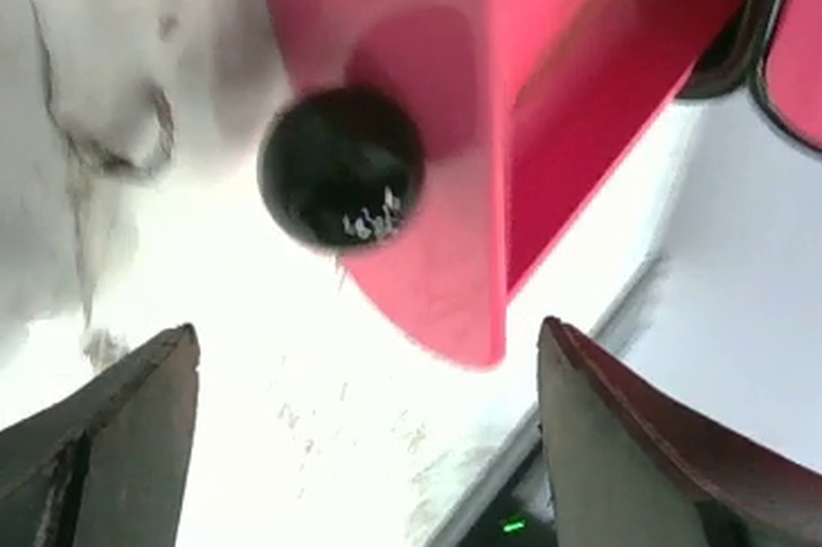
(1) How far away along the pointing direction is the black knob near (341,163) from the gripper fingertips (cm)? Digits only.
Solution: 2.3
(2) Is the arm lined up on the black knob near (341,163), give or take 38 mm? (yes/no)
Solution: Yes.
